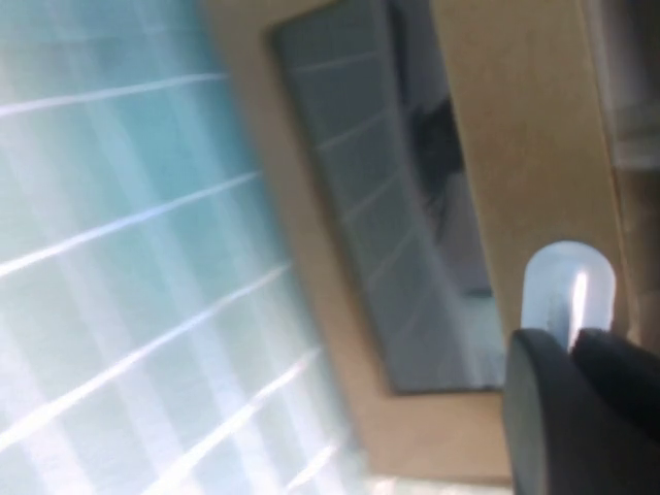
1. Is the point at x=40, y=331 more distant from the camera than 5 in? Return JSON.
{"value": true}
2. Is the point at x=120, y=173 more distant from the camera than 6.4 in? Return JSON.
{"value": true}
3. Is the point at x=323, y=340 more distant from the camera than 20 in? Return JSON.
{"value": false}
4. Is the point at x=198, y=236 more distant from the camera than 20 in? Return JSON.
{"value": false}
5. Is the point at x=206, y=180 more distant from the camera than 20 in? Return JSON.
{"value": false}
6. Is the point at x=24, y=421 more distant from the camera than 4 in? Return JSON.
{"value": true}
